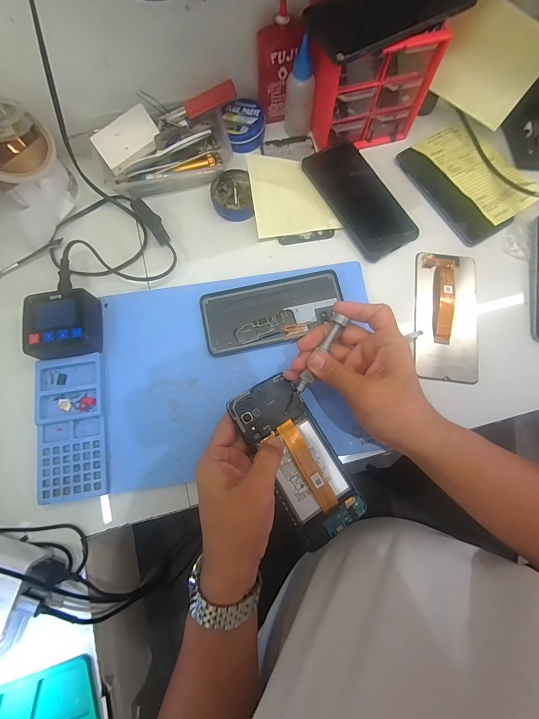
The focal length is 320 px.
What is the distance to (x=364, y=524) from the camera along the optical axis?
41.4 cm

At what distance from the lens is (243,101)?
1.401 ft

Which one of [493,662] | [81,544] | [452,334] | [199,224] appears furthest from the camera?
[199,224]

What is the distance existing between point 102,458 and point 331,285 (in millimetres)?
316

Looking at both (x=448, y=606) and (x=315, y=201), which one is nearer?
(x=448, y=606)

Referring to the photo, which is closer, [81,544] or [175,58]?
[81,544]

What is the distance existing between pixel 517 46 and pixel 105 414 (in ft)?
2.016

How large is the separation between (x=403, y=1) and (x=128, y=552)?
0.710 metres

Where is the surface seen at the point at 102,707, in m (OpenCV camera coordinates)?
(-0.153, 0.320, 0.296)

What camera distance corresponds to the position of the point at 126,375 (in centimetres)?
36.0

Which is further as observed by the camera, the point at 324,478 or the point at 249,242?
the point at 249,242

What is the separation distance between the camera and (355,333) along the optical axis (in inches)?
12.66

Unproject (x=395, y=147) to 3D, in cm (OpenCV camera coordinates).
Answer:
(17.0, -28.6, 43.4)

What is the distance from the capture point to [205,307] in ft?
1.239

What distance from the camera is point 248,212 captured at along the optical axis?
1.347 ft

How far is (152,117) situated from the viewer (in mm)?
410

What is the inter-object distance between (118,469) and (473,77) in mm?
624

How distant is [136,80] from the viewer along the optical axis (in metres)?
0.382

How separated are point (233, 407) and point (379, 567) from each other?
219 mm

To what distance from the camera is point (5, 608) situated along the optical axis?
280mm

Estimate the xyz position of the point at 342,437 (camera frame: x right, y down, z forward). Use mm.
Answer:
(78, 83, 344)

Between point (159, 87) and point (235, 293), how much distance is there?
0.888 feet

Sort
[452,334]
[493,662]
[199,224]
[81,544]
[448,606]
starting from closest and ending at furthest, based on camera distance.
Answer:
[493,662] < [448,606] < [81,544] < [452,334] < [199,224]
